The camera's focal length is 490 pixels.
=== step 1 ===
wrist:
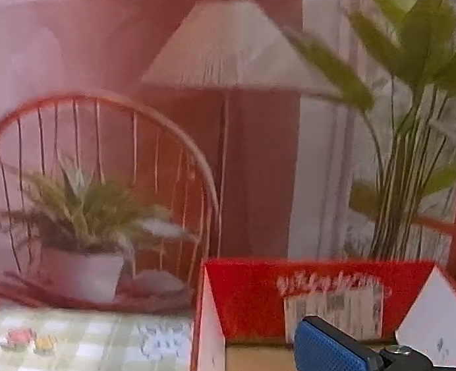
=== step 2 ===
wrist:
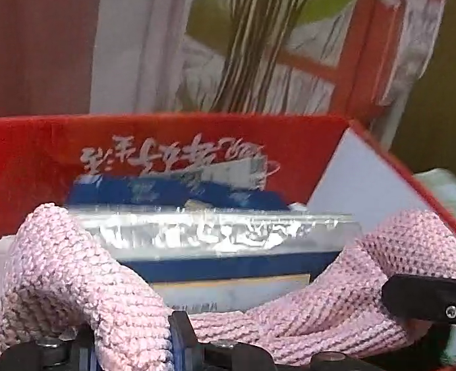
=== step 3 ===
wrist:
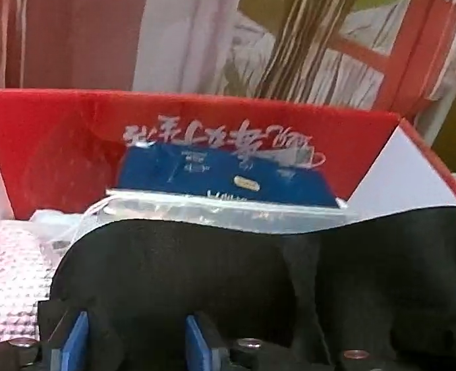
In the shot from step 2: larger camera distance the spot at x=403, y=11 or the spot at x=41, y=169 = spot at x=403, y=11
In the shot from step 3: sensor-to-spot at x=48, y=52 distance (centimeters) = 40.4
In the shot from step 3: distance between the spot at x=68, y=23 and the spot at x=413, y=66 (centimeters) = 36.7
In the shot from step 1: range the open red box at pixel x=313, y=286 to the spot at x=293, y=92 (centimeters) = 25.7
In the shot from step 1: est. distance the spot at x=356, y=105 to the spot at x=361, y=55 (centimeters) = 7.0
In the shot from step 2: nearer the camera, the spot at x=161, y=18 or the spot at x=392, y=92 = spot at x=161, y=18
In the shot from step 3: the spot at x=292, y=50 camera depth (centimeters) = 49.5
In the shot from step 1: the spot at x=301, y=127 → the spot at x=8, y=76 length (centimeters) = 43.0
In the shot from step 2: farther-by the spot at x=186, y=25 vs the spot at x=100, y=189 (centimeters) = 16.1
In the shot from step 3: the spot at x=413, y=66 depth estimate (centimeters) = 51.8
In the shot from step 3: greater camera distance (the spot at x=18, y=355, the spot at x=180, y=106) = spot at x=180, y=106
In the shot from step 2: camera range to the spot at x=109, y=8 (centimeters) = 41.5
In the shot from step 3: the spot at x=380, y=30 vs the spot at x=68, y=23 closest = spot at x=68, y=23
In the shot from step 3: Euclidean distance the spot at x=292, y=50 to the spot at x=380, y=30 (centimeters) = 10.1
